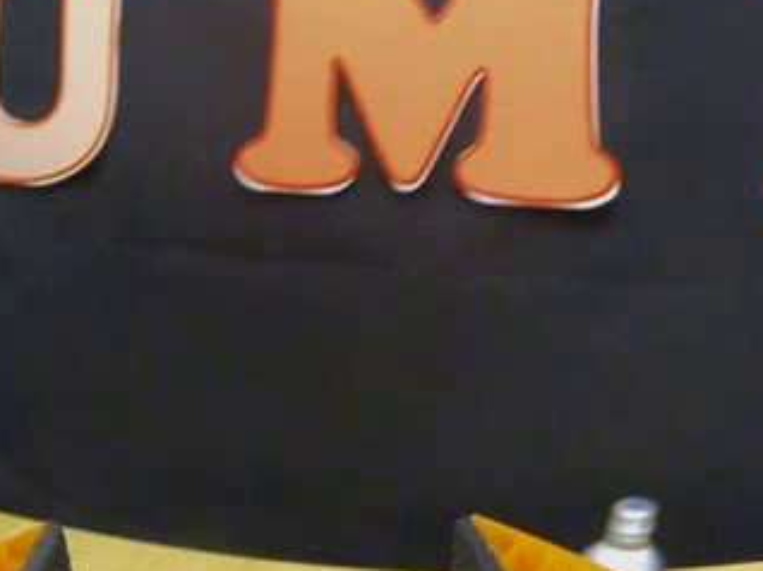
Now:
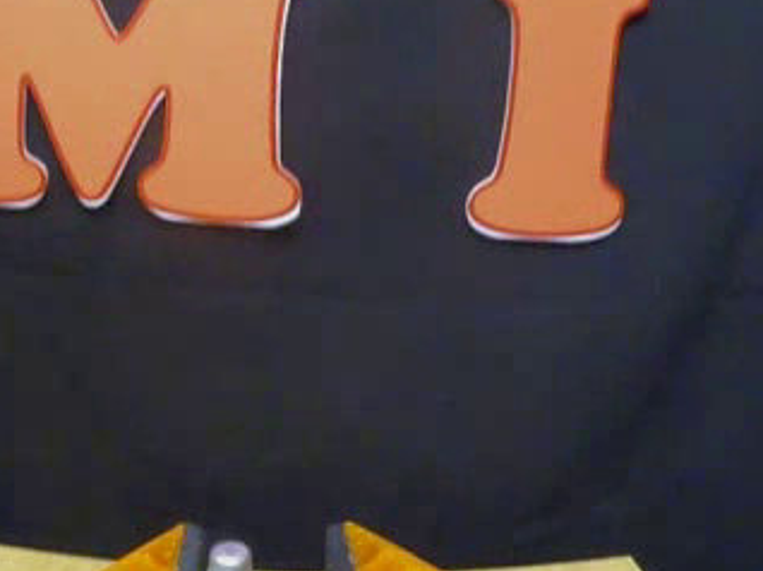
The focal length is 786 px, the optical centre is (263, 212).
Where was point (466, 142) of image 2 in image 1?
[761, 124]
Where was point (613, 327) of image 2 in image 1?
out of view
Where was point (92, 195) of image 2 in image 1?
[406, 179]
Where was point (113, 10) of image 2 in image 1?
out of view
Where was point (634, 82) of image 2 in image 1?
out of view
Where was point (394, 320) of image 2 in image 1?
[703, 302]
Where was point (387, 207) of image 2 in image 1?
[697, 187]
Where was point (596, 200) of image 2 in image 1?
out of view
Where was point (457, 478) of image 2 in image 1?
[750, 469]
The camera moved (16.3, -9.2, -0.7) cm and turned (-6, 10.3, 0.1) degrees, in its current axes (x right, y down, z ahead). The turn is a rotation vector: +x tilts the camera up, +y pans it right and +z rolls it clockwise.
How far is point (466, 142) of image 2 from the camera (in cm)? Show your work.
Same point in image 1: (761, 124)
Lens distortion: too large to triangulate
Estimated depth ≈ 68.1 cm
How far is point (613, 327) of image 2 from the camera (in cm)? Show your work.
Same point in image 1: out of view, so can't triangulate
Estimated depth ≈ 69.6 cm
